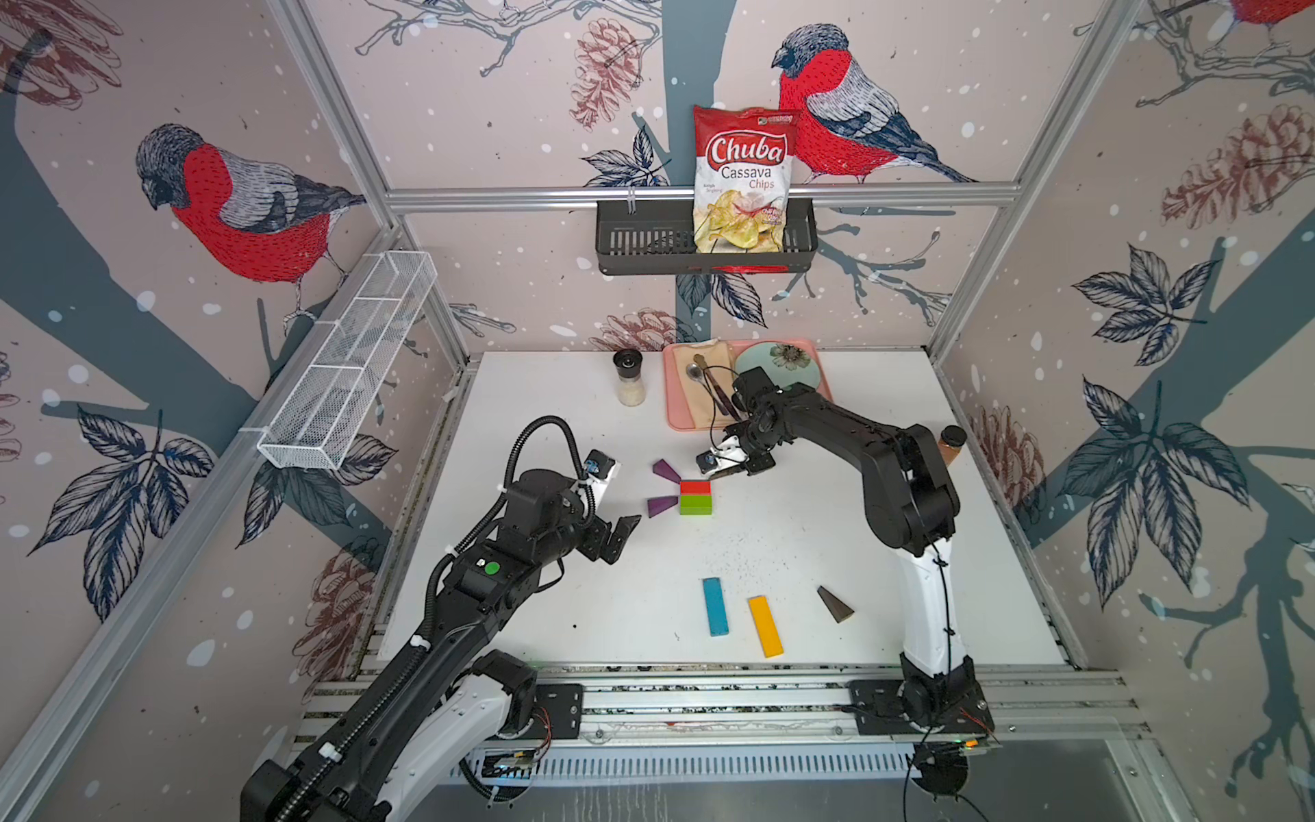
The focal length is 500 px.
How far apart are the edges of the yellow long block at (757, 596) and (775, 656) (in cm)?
9.3
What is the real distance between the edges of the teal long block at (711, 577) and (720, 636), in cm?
9.6
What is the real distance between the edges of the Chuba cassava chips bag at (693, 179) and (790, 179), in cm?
16.9
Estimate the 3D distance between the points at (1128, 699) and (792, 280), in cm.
92.2
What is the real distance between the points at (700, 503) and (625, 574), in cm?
19.1
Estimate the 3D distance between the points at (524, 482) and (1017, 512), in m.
0.968
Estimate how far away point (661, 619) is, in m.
0.834
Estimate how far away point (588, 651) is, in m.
0.821
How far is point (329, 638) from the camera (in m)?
0.803
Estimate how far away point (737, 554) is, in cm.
90.7
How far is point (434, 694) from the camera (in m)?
0.469
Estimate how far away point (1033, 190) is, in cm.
92.1
